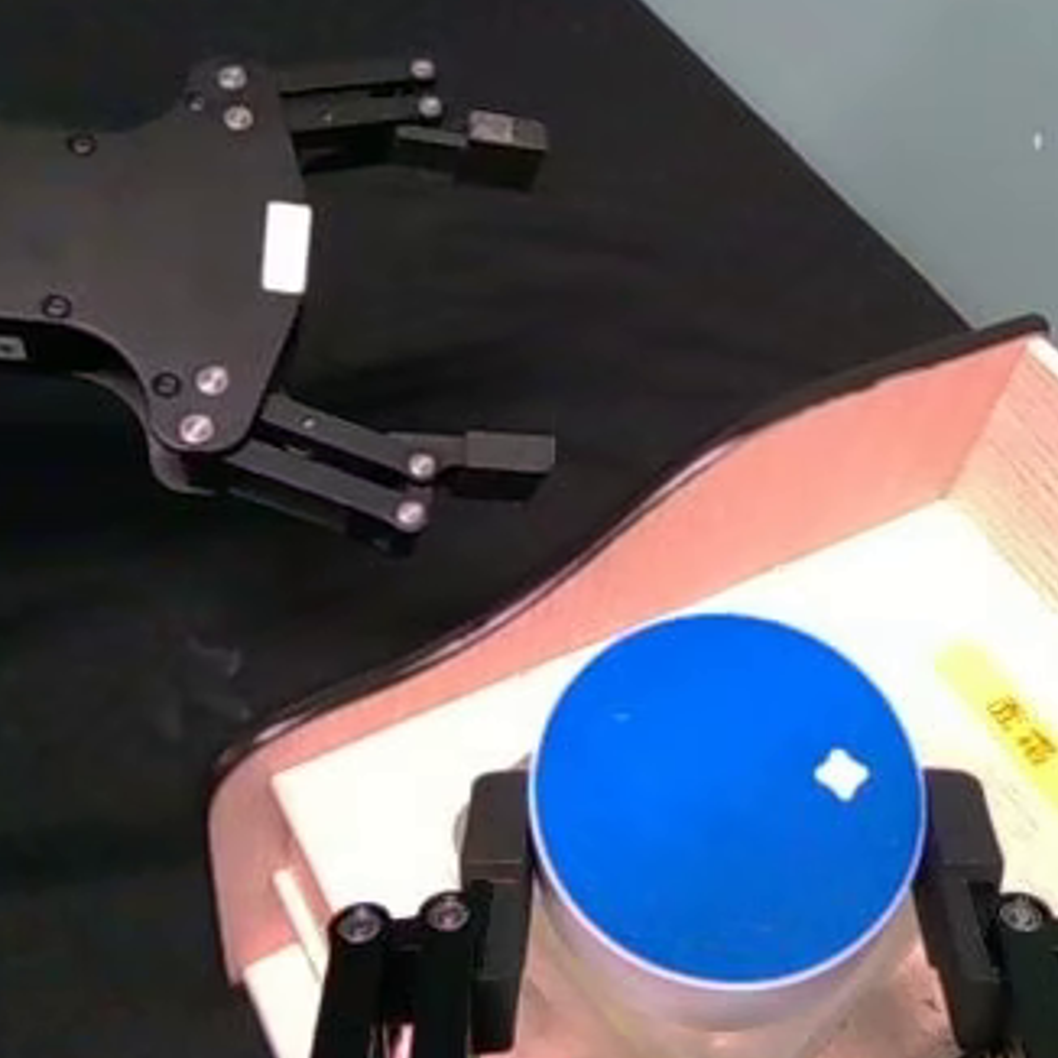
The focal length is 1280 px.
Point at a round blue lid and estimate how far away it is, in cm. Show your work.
Location: (728, 809)
Edges: (533, 798), (923, 798)
Span in pixels = 923 - 533 = 390 px
Physical span ≈ 4.5 cm
Depth = focal length × physical span / span in pixels = 1280 × 4.5 / 390 = 14.8 cm
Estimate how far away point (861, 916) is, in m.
0.14
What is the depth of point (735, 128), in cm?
59.3
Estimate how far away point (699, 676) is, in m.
0.16
